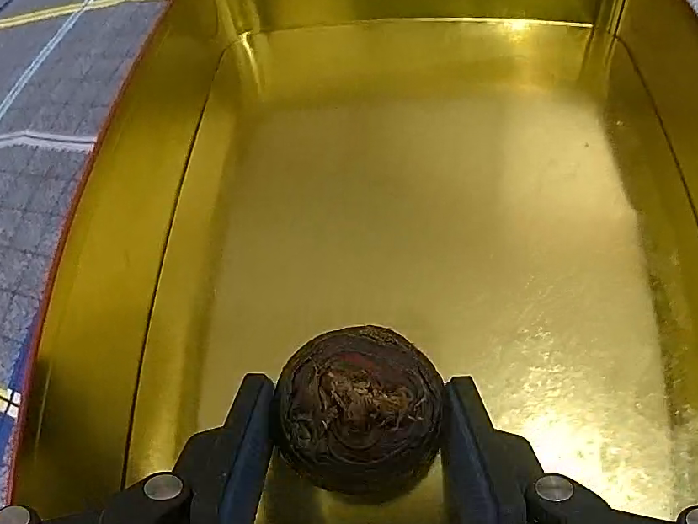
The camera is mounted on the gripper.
### Tell me how wide the dark passion fruit near (360, 399) is. Tell me briefly.
Maybe 3.7 cm.

### At what distance from the camera does the dark passion fruit near (360, 399) appear? Tell me briefly.
I'd estimate 10.3 cm.

